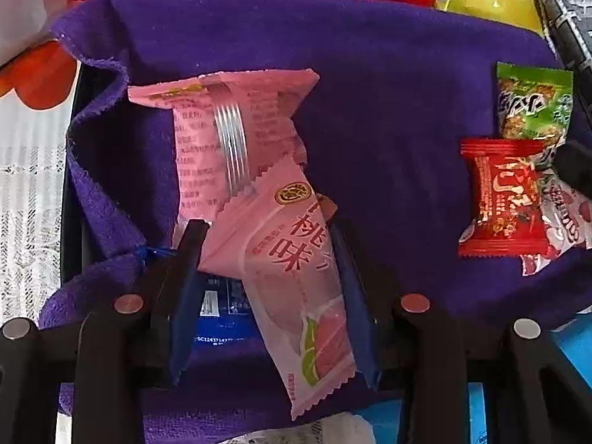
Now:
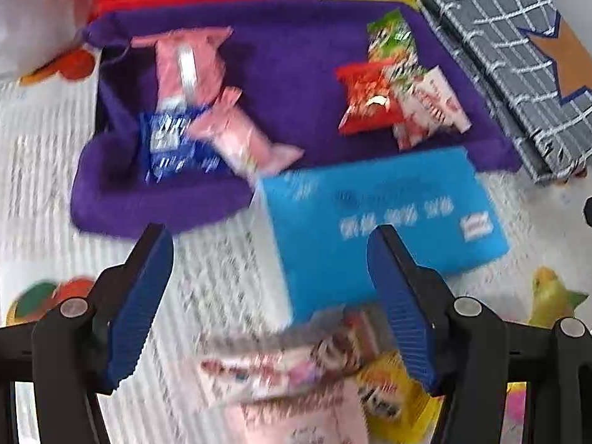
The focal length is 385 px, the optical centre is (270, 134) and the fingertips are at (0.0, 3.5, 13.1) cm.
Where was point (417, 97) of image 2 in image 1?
[554, 200]
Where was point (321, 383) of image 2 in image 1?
out of view
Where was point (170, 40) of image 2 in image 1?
[202, 98]
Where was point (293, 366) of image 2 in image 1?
out of view
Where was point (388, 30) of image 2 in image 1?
[545, 99]
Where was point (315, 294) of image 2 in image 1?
out of view
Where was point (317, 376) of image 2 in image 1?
out of view
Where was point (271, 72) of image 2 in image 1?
[370, 133]
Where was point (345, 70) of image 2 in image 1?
[476, 146]
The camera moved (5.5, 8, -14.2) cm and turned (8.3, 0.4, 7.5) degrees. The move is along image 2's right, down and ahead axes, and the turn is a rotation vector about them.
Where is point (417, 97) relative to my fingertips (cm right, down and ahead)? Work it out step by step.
In image 1: (554, 200)
Lens distortion: too large to triangulate
Depth ≈ 32.9 cm
Right of the camera ≈ 13.3 cm
Down from the camera ≈ -3.3 cm
From the fingertips = (right, down, depth) − fingertips = (13.3, -3.3, 32.9) − (0.0, 3.5, 13.1) = (13.3, -6.8, 19.8) cm
Would closing now pinch that exact spot? no
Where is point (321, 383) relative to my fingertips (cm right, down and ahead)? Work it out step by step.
In image 1: out of view, so can't triangulate
Depth ≈ 19.0 cm
Right of the camera ≈ 3.0 cm
Down from the camera ≈ 14.6 cm
From the fingertips = (right, down, depth) − fingertips = (3.0, 14.6, 19.0) − (0.0, 3.5, 13.1) = (3.0, 11.1, 5.9) cm
Would closing now pinch that exact spot? no
